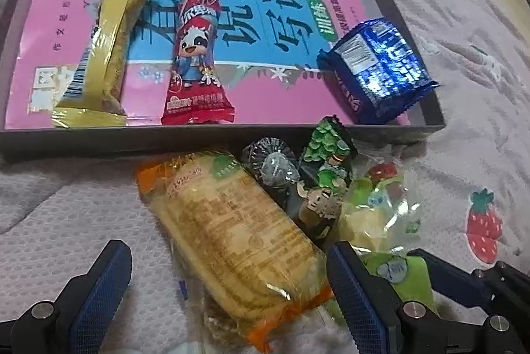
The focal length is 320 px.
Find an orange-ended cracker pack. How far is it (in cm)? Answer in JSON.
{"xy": [234, 242], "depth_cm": 12.4}
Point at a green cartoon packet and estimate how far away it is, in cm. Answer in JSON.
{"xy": [324, 170], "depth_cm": 16.2}
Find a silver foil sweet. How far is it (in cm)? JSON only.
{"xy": [272, 162], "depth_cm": 14.9}
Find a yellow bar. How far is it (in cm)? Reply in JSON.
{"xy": [110, 46], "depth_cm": 14.5}
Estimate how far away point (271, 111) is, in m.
0.20
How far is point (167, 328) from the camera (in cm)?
13.9
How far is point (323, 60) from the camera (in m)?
0.22
